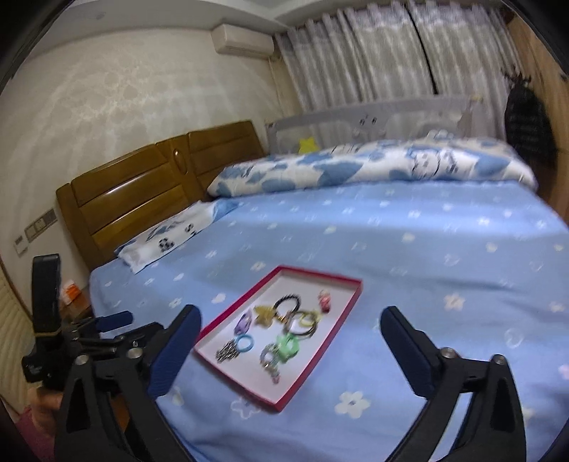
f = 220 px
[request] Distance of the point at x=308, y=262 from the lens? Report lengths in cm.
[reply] ~56.0 cm
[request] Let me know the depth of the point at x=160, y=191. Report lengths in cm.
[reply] ~121.4 cm
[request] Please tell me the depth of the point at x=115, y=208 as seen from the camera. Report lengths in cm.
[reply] ~98.2 cm
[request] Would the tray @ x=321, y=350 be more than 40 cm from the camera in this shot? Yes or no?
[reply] no
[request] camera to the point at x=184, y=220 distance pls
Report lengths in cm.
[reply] ~110.1 cm
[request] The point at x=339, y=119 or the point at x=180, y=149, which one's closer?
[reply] the point at x=180, y=149
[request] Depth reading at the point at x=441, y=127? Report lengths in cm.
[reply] ~112.1 cm
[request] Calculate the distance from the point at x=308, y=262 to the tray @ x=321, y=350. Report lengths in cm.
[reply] ~28.3 cm
